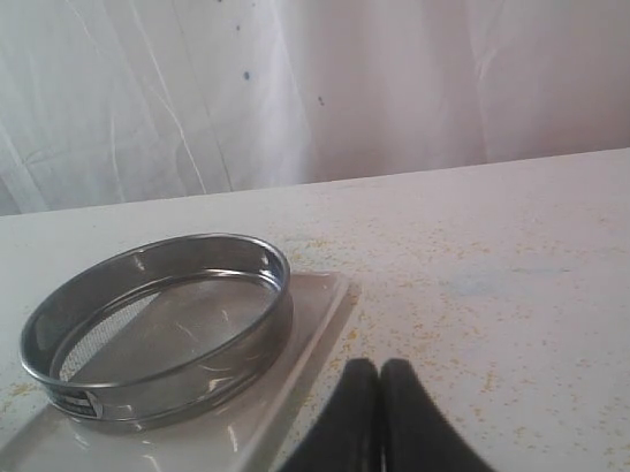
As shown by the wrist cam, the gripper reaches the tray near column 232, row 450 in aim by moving down.
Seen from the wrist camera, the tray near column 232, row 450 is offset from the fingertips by 9 centimetres to the left.
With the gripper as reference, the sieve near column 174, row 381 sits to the left.
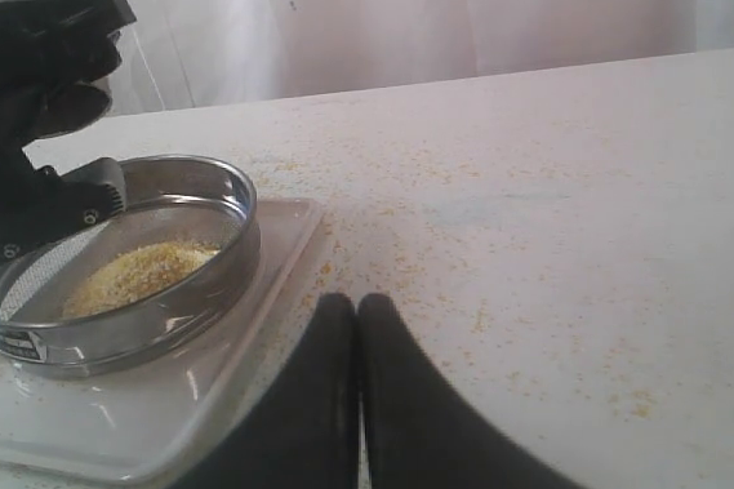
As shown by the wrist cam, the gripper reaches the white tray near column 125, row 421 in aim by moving down.
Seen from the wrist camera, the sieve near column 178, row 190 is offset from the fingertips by 14 centimetres to the left.
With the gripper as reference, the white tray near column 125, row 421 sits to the left.
